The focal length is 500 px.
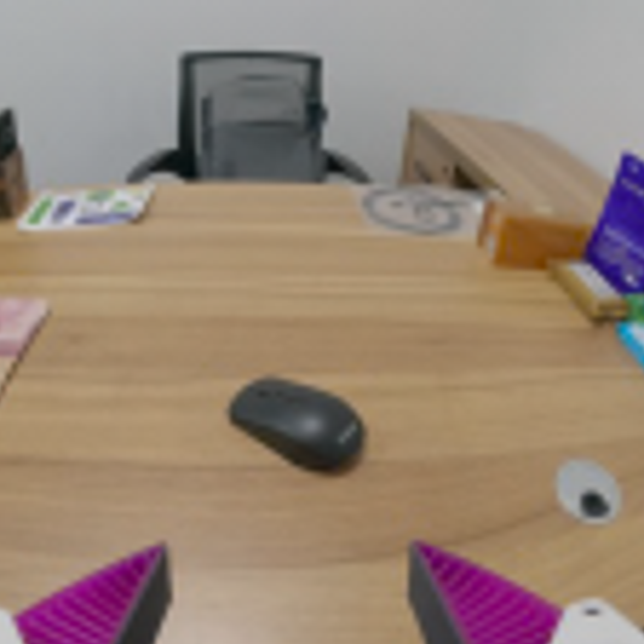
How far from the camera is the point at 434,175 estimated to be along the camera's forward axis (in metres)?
1.31

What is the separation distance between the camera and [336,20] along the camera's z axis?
1580mm

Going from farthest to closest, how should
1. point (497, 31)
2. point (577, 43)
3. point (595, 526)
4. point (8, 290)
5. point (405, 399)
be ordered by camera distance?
point (497, 31)
point (577, 43)
point (8, 290)
point (405, 399)
point (595, 526)

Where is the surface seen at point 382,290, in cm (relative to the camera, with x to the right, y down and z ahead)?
(6.9, -3.7, 57.5)

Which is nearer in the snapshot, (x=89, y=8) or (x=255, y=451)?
(x=255, y=451)

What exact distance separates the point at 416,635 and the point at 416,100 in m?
1.87

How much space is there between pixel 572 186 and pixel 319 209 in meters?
0.68

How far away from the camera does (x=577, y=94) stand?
128.6 centimetres

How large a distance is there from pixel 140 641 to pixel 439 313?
0.49 m

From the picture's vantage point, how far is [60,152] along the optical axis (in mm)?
1716

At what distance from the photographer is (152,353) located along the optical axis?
0.45 meters

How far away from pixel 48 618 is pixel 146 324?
0.41 m

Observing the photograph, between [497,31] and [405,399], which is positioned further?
[497,31]

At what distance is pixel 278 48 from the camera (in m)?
1.62

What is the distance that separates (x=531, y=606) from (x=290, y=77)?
145.8cm

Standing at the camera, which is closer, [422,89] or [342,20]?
[342,20]

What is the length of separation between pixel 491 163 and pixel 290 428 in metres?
0.93

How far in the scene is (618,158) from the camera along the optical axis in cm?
114.9

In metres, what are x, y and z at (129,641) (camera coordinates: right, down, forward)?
(-0.046, 0.077, 0.097)

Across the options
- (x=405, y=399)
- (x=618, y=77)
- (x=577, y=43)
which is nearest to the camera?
(x=405, y=399)

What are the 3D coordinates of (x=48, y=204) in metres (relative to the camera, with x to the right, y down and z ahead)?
(-0.431, -0.197, 0.704)

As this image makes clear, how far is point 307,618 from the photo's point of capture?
0.882 ft

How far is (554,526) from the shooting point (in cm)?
33.8
